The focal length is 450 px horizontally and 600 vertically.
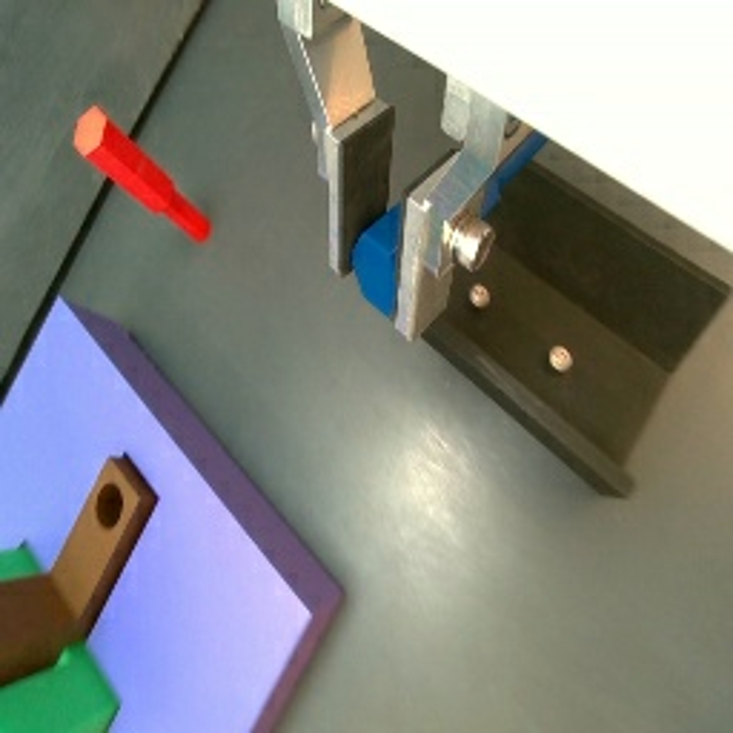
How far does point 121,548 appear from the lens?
245 millimetres

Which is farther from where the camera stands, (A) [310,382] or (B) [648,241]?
(A) [310,382]

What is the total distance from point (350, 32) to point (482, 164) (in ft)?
0.164

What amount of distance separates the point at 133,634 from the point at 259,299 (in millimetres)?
170

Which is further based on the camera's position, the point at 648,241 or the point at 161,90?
the point at 161,90

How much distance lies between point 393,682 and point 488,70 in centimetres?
24.4

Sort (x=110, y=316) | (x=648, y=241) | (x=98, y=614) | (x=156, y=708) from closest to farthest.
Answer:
(x=648, y=241) → (x=156, y=708) → (x=98, y=614) → (x=110, y=316)

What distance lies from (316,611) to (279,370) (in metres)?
0.122

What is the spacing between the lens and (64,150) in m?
0.348

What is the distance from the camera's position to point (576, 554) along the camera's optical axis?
233mm

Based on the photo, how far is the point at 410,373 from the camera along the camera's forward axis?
27.2 cm

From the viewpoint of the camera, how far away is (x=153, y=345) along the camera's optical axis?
0.333 meters

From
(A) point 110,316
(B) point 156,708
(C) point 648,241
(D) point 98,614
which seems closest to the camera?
(C) point 648,241

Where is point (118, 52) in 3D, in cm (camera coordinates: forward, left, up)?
(34.7, 18.7, 18.6)

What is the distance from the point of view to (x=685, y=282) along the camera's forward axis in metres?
0.205

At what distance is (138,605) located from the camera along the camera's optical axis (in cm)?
24.3

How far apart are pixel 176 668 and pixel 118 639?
0.039m

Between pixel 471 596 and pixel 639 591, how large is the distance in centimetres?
8.3

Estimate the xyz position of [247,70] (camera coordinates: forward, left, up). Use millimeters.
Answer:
(345, 85, 174)

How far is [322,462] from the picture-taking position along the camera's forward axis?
0.921 ft

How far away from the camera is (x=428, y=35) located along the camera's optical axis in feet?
0.259

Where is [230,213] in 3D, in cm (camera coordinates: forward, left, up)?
(33.0, 9.4, 8.6)
